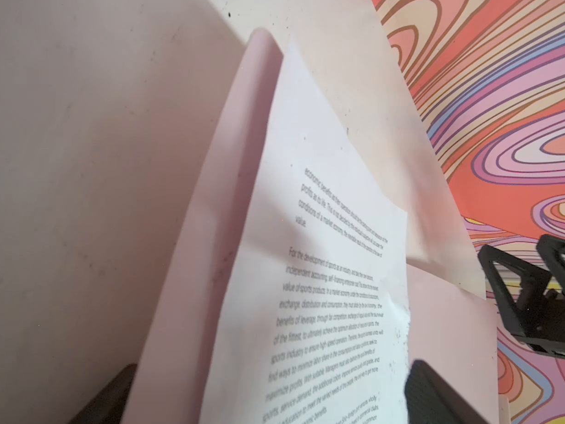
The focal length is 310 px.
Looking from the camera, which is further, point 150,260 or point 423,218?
point 423,218

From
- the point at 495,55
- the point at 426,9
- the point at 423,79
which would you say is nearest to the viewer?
the point at 426,9

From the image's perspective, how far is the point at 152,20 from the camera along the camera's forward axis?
0.365 ft

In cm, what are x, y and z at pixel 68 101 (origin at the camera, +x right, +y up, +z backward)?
(-6.3, 3.1, -8.8)

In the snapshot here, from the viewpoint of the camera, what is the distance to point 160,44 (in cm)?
11.3

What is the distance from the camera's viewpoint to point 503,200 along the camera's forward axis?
61.7 centimetres

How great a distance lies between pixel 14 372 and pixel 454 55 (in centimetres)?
47.6

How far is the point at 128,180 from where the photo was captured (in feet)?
0.331

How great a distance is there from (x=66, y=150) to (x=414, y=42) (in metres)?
0.414

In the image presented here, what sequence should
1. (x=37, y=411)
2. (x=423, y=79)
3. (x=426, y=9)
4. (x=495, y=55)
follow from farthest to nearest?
1. (x=423, y=79)
2. (x=495, y=55)
3. (x=426, y=9)
4. (x=37, y=411)

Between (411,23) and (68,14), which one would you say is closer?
(68,14)

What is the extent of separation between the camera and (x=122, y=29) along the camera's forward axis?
4.03 inches

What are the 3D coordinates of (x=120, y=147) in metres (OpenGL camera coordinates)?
(-0.053, 0.020, -0.099)

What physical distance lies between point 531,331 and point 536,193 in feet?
1.309

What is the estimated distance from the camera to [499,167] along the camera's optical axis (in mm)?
542

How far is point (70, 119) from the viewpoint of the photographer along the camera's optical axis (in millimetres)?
88

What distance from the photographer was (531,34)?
1.164ft

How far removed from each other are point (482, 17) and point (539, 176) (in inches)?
12.93

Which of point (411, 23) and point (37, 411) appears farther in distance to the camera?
point (411, 23)

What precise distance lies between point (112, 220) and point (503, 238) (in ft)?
2.809

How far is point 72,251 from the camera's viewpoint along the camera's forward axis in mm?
87

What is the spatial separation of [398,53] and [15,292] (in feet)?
1.452

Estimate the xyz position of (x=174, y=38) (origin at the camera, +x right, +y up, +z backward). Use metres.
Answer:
(-0.042, 0.063, -0.118)
